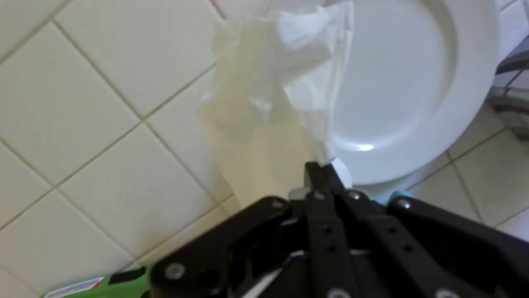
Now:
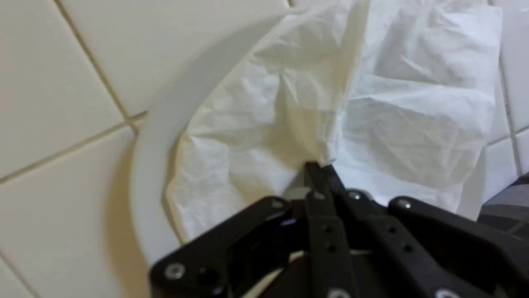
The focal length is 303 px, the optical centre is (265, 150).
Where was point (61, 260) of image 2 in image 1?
[210, 151]
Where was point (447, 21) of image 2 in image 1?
out of view
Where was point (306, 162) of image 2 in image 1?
moved
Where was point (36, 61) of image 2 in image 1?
[179, 14]
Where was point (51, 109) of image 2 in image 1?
[191, 45]
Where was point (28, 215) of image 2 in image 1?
[186, 122]
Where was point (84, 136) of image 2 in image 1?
[213, 60]
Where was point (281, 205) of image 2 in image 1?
on the gripper
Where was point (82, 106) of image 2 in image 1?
[210, 39]
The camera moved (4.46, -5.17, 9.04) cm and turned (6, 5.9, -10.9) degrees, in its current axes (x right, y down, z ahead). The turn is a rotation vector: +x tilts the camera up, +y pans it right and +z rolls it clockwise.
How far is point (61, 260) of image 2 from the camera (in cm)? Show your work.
Match in image 1: (210, 151)
Lens distortion: small
With the camera's turn undone = (210, 151) rotated by (-6, -5.9, 10.9) degrees = (175, 169)
Shift in x = 175 - 61 = 114 px
Pixels from centre = 175 - 265 = -90 px
Depth = (focal length · move right - pixels from centre · move ahead) / shift = (303 · 4.46 - (-90) · 9.04) / 114 = (1351.38 - (-813.6)) / 114 = 2164.98 / 114 = 19.0 cm
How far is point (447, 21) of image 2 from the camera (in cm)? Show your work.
Match in image 1: out of view, so can't triangulate
Depth ≈ 16.3 cm
